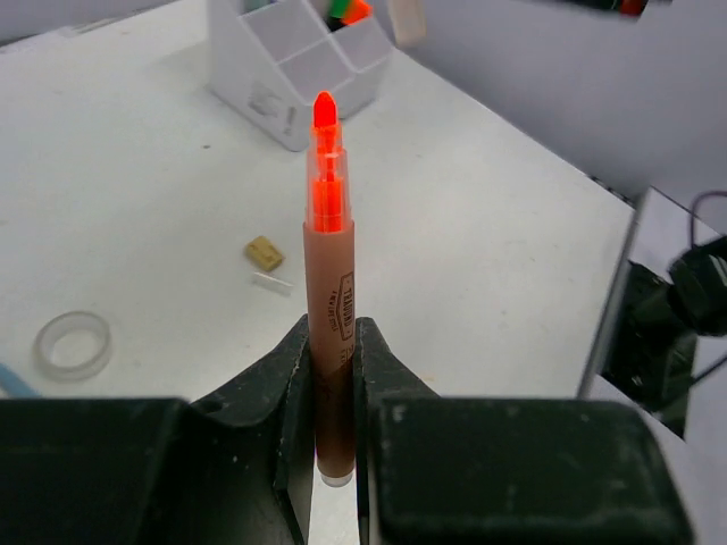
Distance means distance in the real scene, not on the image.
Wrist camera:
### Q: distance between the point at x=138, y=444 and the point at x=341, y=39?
0.583m

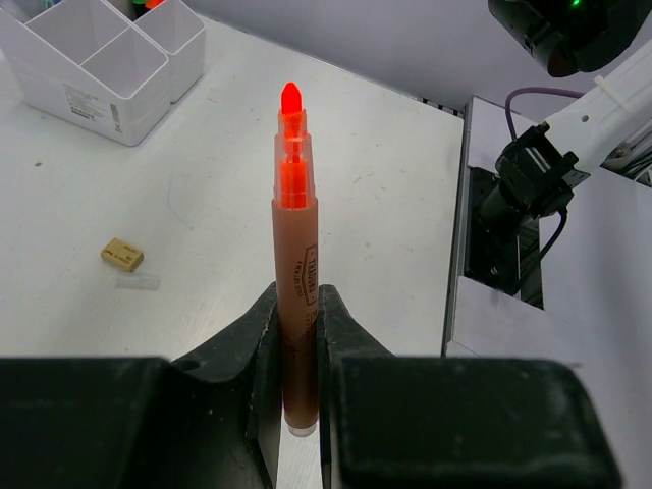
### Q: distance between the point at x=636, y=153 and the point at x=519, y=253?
0.374m

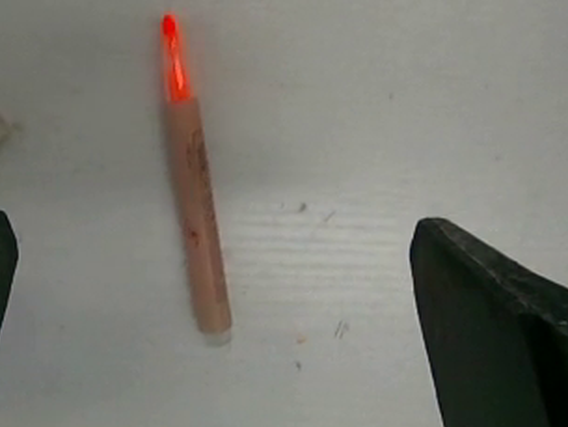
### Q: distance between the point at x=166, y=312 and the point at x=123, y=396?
0.033m

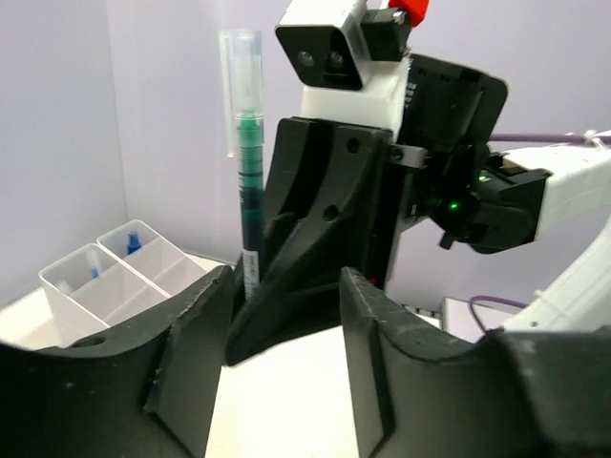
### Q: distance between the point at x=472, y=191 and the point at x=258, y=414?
0.394m

